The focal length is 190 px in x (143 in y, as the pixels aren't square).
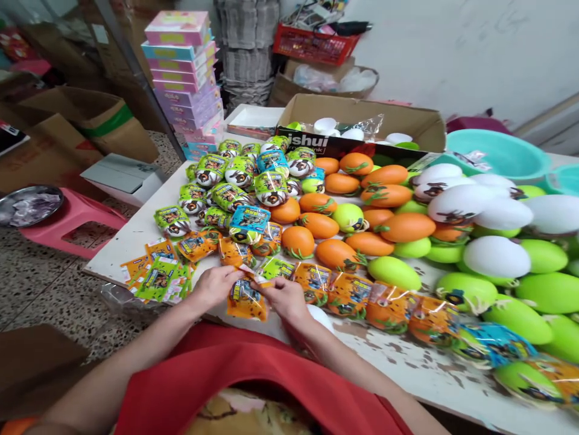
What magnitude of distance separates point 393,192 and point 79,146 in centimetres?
166.4

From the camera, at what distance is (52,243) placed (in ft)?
2.182

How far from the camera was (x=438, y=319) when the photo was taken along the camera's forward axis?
0.499m

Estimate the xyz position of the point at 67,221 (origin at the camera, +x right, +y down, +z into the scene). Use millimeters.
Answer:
(-1077, 28, 690)

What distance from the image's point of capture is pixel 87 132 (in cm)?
87.4

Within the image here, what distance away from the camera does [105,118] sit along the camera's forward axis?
2.942 ft

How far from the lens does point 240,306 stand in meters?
0.342

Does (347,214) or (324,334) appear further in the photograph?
(347,214)

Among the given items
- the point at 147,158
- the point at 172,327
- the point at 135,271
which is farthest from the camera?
the point at 147,158

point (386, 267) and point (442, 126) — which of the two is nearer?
point (386, 267)

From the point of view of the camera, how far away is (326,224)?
22.54 inches

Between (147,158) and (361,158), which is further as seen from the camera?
(147,158)

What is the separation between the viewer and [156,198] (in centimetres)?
60.7

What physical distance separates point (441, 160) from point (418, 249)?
1.474ft

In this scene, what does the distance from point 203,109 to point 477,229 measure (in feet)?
2.883

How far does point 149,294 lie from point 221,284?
329 mm

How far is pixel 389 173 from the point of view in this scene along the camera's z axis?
0.650 m

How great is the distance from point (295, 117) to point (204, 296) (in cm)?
96.9

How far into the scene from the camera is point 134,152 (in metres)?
1.244

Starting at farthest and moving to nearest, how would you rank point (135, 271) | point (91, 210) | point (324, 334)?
1. point (91, 210)
2. point (135, 271)
3. point (324, 334)

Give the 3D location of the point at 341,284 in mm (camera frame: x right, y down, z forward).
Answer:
(117, 212, 499)

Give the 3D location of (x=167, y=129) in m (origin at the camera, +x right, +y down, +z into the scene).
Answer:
(-0.403, -0.389, 0.539)

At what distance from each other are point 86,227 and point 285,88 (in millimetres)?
2006
